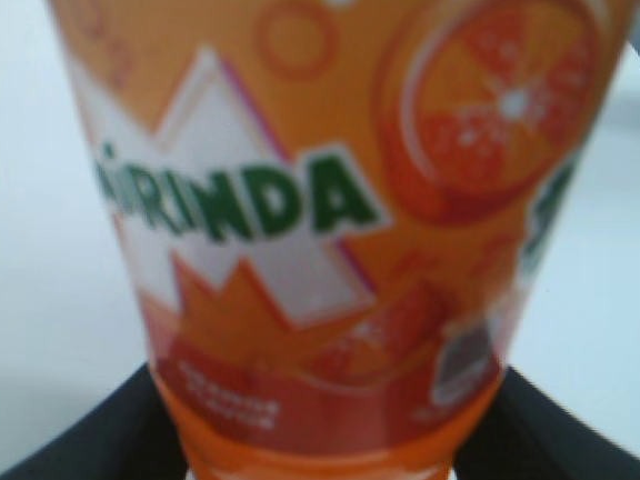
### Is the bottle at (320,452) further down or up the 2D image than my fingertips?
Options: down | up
down

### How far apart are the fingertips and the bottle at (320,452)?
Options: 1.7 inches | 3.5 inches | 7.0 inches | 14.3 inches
1.7 inches

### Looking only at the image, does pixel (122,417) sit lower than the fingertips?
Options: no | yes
yes

